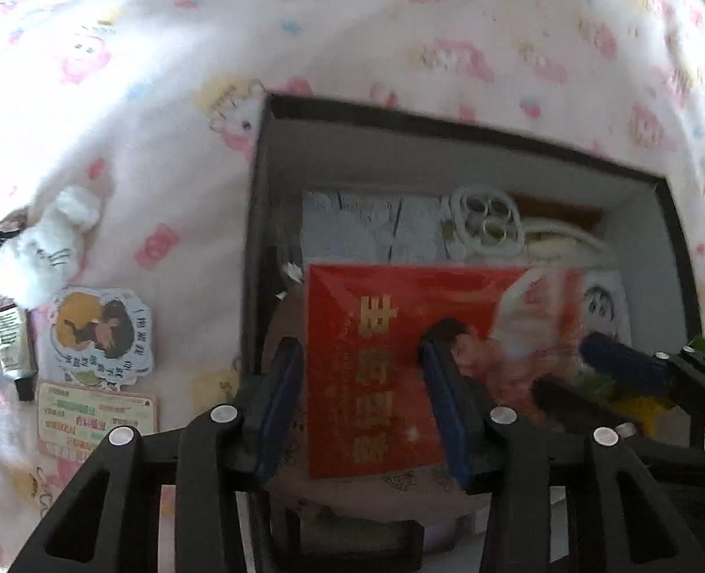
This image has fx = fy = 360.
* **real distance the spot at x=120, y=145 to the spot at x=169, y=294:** 12.5 cm.
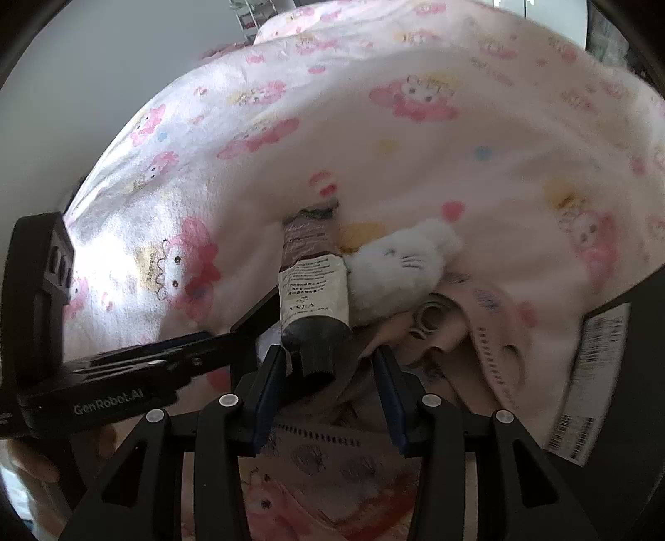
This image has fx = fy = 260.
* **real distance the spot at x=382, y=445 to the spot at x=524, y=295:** 12.2 cm.
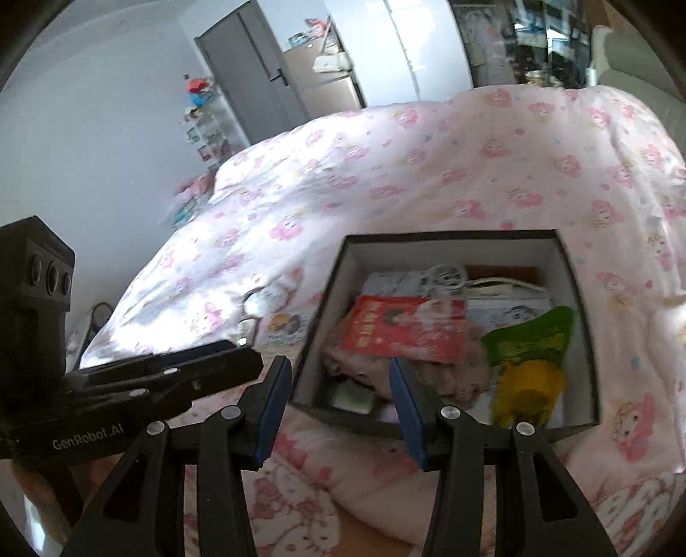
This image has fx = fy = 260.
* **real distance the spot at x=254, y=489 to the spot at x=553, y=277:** 42.2 cm.
